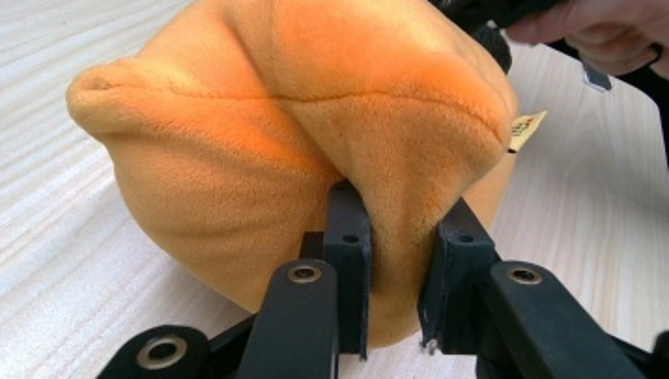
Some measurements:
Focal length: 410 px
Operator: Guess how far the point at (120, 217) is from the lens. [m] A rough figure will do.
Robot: Depth: 0.17 metres.
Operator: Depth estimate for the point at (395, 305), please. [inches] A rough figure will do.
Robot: About 4 inches from the camera.
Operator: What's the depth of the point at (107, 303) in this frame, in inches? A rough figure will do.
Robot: Estimated at 6 inches.
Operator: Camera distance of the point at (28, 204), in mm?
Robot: It's about 167 millimetres away.
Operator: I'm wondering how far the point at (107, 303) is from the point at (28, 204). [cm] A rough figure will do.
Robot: Best guess: 6 centimetres.
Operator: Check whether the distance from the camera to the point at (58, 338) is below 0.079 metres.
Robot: no
